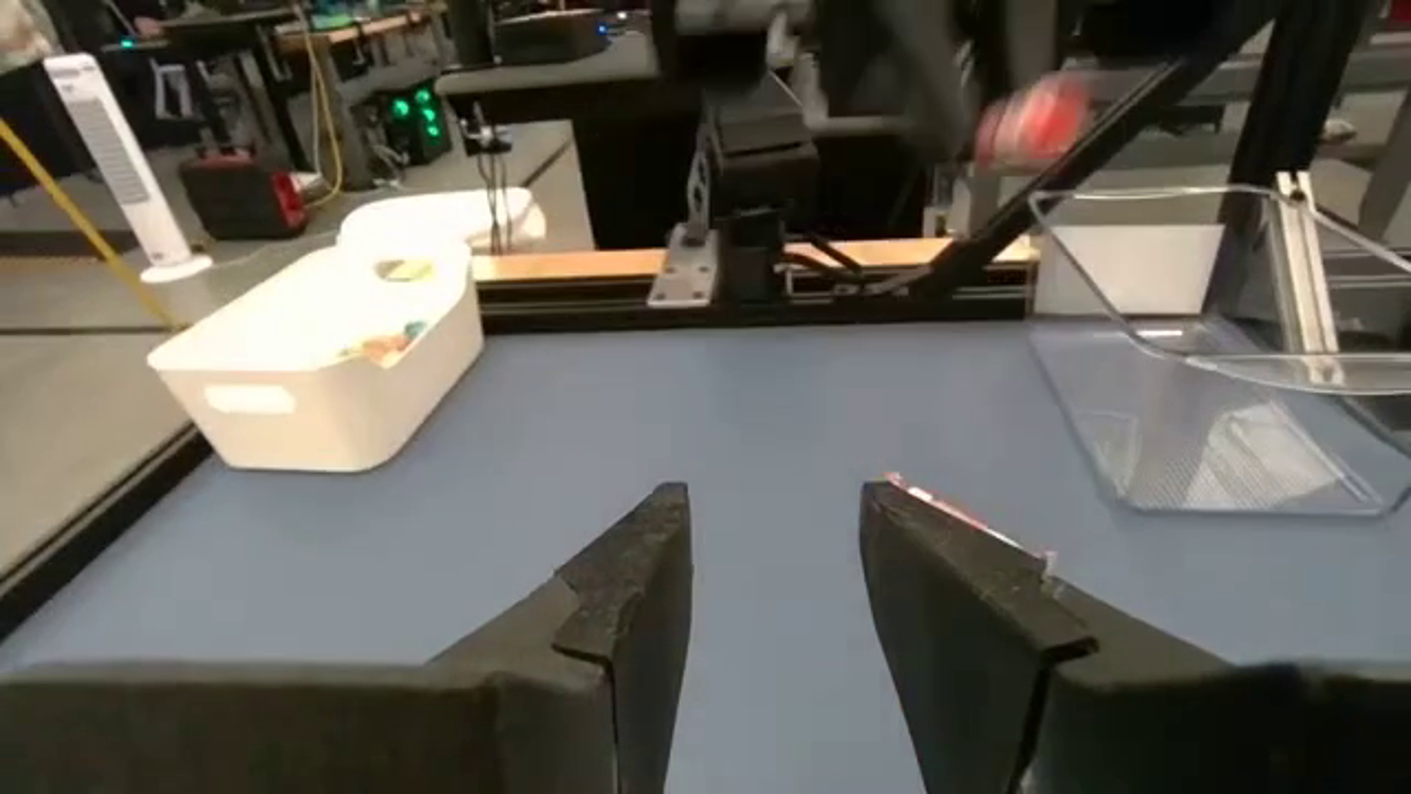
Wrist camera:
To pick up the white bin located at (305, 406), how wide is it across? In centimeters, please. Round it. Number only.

20

